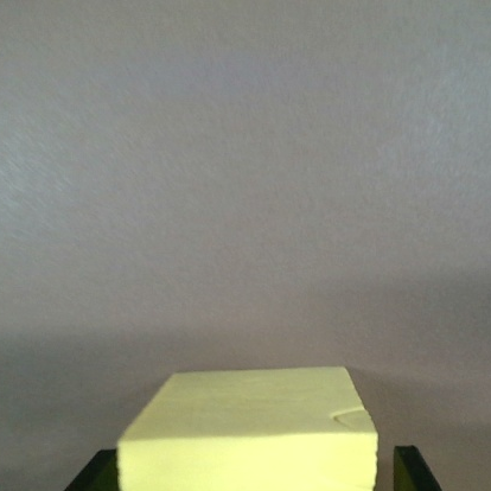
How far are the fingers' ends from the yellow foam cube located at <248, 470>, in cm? 5.5
